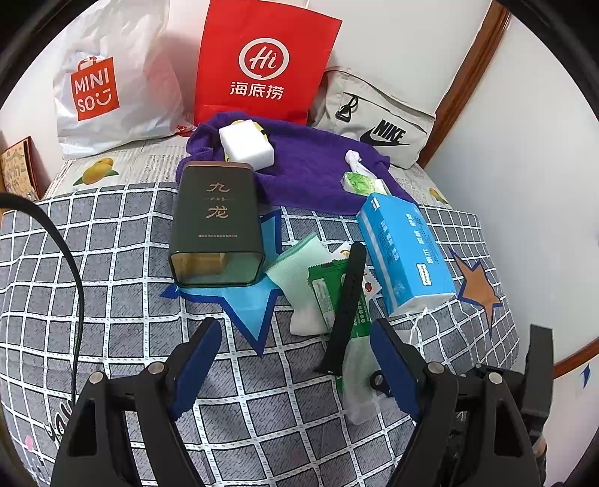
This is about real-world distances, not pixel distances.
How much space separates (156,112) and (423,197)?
0.577 meters

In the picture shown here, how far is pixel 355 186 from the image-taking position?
0.342 m

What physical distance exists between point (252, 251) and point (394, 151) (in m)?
0.479

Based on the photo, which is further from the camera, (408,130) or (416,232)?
(408,130)

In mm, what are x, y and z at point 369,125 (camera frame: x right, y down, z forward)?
(160, -291, 417)

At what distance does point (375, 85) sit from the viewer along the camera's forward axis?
375mm

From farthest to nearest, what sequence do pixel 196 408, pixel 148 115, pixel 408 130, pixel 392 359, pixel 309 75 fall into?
1. pixel 408 130
2. pixel 309 75
3. pixel 148 115
4. pixel 196 408
5. pixel 392 359

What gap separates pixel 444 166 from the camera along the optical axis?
63.9 cm

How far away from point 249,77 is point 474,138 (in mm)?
692

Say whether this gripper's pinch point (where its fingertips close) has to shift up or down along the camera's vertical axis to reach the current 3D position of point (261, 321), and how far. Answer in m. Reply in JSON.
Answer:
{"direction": "down", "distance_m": 0.023}

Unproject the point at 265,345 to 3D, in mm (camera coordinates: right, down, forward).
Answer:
(-27, 77, 198)

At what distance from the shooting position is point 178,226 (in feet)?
0.556

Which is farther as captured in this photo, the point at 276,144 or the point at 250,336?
the point at 276,144

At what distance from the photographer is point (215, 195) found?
197 millimetres

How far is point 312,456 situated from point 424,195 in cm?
54.6

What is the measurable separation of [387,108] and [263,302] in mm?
486

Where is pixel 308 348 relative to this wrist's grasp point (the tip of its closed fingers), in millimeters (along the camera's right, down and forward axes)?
(12, 48, 75)

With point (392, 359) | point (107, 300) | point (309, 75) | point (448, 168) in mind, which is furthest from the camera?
point (448, 168)

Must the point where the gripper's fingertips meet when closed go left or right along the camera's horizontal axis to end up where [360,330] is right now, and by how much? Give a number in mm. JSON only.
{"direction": "right", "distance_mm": 64}

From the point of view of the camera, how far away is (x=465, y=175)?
0.570 metres

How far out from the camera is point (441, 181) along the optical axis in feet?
2.183

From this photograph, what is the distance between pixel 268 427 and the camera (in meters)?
0.156

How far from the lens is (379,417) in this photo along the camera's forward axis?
7.26 inches

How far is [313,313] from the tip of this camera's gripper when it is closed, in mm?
85

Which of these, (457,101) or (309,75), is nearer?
(309,75)

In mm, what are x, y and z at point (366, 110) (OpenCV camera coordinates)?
(151, -320, 398)

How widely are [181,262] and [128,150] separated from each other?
302mm
